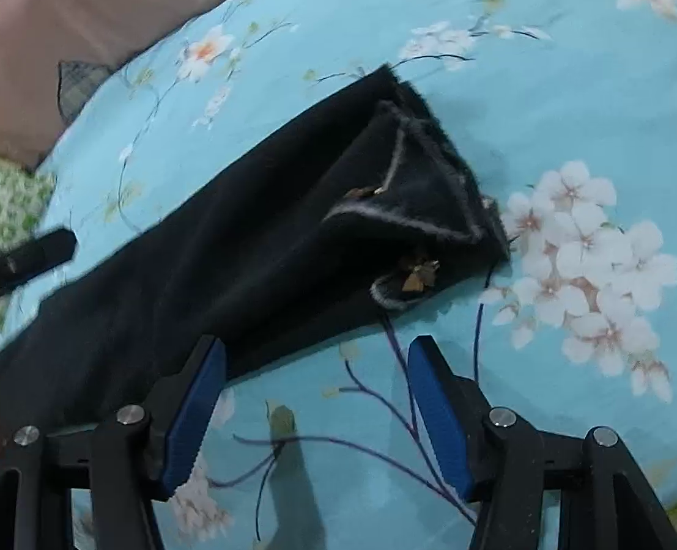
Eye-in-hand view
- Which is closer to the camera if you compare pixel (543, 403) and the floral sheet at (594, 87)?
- pixel (543, 403)
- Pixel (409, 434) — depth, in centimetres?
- 11 cm
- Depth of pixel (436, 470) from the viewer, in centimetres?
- 10 cm
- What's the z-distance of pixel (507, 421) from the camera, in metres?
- 0.07 m
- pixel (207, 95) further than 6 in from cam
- yes
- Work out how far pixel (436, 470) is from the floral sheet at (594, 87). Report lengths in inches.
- 6 in
